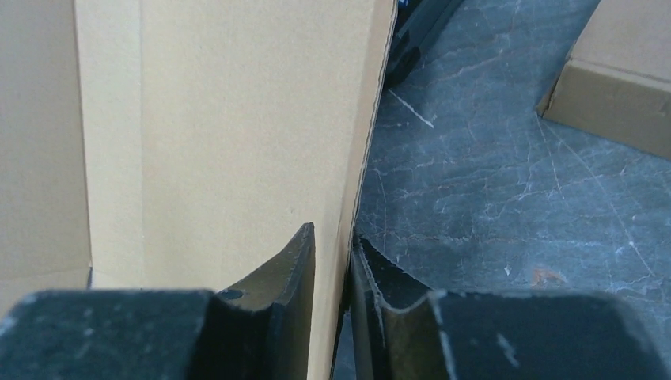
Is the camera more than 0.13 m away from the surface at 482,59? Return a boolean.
True
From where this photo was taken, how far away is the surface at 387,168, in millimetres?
That's 278 mm.
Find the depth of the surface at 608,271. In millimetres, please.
I'd estimate 207 mm.
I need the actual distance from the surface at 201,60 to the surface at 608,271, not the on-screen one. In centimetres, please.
approx 28.3 cm
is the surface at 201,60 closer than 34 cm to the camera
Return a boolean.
True
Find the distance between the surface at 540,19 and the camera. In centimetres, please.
It's about 28.1 cm away.
